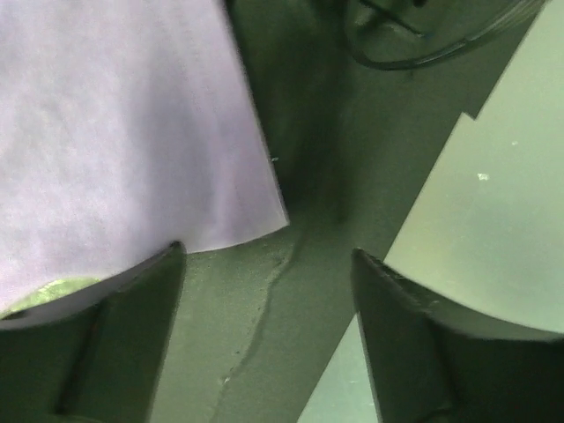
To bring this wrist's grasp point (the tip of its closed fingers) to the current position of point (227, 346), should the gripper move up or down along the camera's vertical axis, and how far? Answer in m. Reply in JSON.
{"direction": "down", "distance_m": 0.053}

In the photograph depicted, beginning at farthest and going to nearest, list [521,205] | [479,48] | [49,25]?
[521,205] → [479,48] → [49,25]

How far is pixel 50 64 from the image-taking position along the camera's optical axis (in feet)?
0.404

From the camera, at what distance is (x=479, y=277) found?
0.203 m

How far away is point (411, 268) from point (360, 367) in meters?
0.070

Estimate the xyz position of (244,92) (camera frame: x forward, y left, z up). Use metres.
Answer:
(0.138, 0.015, 0.049)

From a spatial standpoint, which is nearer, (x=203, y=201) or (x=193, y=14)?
(x=193, y=14)

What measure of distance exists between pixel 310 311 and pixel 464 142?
11.6 cm

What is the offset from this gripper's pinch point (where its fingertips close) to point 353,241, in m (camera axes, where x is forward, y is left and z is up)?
(0.025, -0.043, 0.003)

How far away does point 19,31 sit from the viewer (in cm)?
11.8

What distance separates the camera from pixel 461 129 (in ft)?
0.539

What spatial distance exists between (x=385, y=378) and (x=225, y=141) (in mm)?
104

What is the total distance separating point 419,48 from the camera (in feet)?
0.479

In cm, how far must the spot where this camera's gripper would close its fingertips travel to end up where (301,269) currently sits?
3.1

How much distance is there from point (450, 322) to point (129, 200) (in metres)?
0.128

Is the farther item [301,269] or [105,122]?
[301,269]

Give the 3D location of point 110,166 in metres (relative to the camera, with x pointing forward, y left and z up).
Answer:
(0.140, 0.069, 0.019)

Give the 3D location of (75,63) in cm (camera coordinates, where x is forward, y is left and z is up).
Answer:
(12.5, 7.5, 5.5)

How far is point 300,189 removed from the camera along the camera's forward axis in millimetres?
159

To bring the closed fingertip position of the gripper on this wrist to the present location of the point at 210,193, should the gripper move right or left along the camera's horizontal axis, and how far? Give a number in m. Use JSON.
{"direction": "left", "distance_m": 0.025}

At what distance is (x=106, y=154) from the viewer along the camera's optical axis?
0.453 ft

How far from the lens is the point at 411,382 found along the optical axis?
0.081 metres

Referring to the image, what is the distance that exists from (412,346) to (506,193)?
0.473ft

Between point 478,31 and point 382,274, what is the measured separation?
11.9 centimetres

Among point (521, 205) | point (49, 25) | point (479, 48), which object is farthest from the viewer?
point (521, 205)

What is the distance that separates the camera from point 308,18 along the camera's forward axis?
0.440ft

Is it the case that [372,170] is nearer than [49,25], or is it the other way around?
[49,25]
